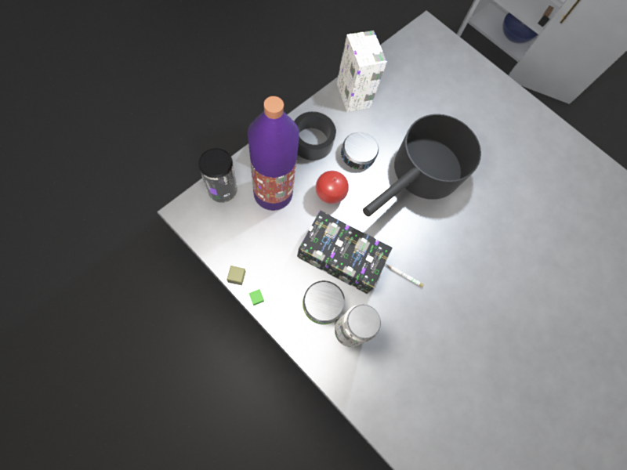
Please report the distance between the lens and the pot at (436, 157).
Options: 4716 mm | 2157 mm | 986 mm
986 mm
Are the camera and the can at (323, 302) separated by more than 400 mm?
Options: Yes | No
Yes
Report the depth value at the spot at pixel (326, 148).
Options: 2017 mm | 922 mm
922 mm
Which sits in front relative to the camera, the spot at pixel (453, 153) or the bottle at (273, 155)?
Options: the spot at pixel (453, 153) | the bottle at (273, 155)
the bottle at (273, 155)
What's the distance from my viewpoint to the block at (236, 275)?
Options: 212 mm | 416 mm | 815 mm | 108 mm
815 mm
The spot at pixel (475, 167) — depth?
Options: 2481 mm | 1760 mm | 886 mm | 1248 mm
886 mm
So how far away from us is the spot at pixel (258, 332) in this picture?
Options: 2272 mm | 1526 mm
1526 mm
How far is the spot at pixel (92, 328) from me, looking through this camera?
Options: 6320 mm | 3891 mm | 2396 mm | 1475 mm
1475 mm
